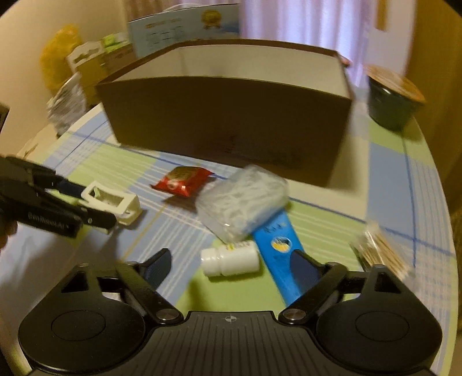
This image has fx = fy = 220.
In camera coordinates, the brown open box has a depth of 0.222 m.
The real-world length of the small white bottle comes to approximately 0.049 m.
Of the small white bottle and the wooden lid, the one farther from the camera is the wooden lid.
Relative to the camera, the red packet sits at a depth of 0.225 m.
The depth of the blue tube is 0.191 m.
